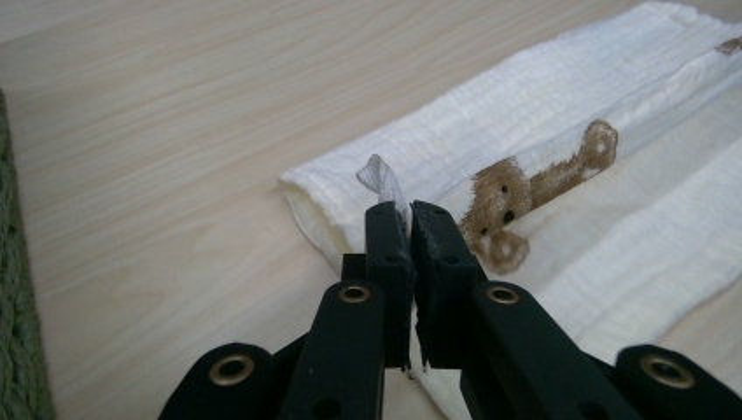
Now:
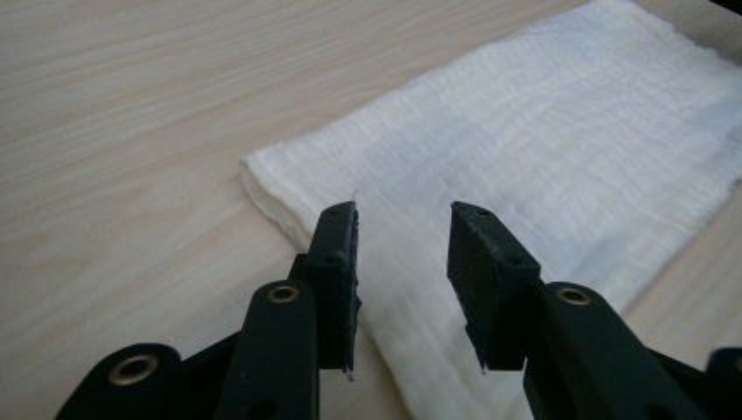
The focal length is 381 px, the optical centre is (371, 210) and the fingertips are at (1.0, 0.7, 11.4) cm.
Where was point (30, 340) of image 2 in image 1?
[118, 365]
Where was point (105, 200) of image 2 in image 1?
[177, 236]
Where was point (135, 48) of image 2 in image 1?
[200, 93]
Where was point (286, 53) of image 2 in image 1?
[331, 89]
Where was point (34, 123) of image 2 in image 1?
[117, 167]
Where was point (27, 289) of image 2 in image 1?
[114, 319]
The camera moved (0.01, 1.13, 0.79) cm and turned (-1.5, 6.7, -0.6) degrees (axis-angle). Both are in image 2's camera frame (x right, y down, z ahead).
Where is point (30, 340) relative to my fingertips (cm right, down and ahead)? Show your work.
In image 1: (118, 365)
Lens distortion: small
Without the rotation = (118, 365) rotated by (1.5, -6.7, 0.6) degrees = (50, 364)
Shift in y = 364 - 340 = 24 px
Pixels from centre = 364 - 210 = 154 px
Depth = (focal length × move down - pixels from centre × move ahead) / shift = (381 × 1.13 - 154 × 0.79) / 24 = (430.53 - 121.66) / 24 = 308.87 / 24 = 12.9 cm
Right of the camera = (x - centre x) × depth / focal length = (30 - 371) × 12.9 / 381 = -11.5 cm
Down from the camera = (y - centre y) × depth / focal length = (340 - 210) × 12.9 / 381 = 4.4 cm
From the fingertips = (right, down, depth) - fingertips = (-11.5, 4.4, 12.9) - (1.0, 0.7, 11.4) = (-12.5, 3.7, 1.5) cm
If I closed now, would that point be between the fingertips? no
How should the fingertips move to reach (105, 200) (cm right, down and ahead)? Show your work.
In image 1: (177, 236)
Lens distortion: small
Without the rotation = (177, 236) rotated by (1.5, -6.7, 0.6) degrees = (117, 225)
Shift in y = 225 - 200 = 25 px
Pixels from centre = 225 - 210 = 15 px
Depth = (focal length × move down - pixels from centre × move ahead) / shift = (381 × 1.13 - 15 × 0.79) / 25 = (430.53 - 11.85) / 25 = 418.68 / 25 = 16.7 cm
Right of the camera = (x - centre x) × depth / focal length = (105 - 371) × 16.7 / 381 = -11.7 cm
Down from the camera = (y - centre y) × depth / focal length = (200 - 210) × 16.7 / 381 = -0.4 cm
From the fingertips = (right, down, depth) - fingertips = (-11.7, -0.4, 16.7) - (1.0, 0.7, 11.4) = (-12.7, -1.1, 5.3) cm
If I closed now, would that point be between the fingertips? no
